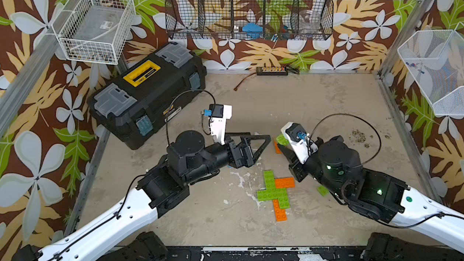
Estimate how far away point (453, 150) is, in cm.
84.9
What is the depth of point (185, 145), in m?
0.516
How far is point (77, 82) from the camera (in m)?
0.909
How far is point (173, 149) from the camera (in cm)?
50.6
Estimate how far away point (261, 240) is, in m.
0.801
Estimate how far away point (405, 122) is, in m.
1.120
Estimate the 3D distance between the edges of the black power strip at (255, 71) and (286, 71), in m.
0.142
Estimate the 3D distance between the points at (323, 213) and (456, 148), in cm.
46.0
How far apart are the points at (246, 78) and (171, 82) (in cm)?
37.0
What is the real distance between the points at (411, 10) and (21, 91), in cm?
126.9
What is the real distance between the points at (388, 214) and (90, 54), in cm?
85.0
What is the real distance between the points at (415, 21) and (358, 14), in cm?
21.5
